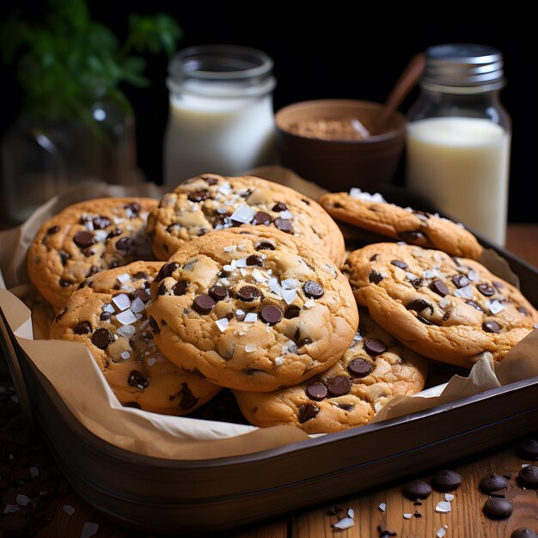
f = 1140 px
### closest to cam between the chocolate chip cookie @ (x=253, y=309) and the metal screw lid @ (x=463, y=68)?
Looks like the chocolate chip cookie.

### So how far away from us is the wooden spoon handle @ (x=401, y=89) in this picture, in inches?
Depth: 30.5 inches.

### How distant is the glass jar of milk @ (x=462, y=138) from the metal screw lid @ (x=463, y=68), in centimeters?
Close to 4.7 centimeters.

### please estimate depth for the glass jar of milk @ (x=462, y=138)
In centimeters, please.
I'd say 75.4 centimeters.

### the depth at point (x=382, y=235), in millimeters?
It's roughly 646 millimeters from the lens.

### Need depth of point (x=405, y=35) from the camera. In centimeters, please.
Around 84.5 centimeters.

